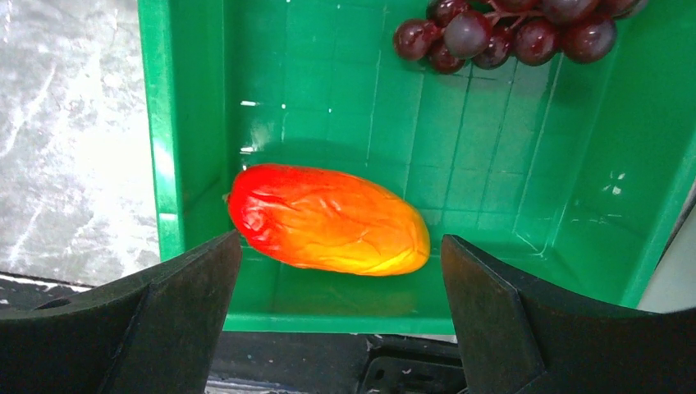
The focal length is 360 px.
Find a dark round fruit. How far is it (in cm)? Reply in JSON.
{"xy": [588, 38], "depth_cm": 15.0}
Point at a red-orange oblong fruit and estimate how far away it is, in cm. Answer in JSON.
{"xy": [315, 217], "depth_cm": 17.2}
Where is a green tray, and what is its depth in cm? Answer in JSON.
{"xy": [535, 155], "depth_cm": 22.0}
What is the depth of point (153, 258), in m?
0.226
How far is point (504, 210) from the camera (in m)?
0.232
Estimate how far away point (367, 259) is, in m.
0.184
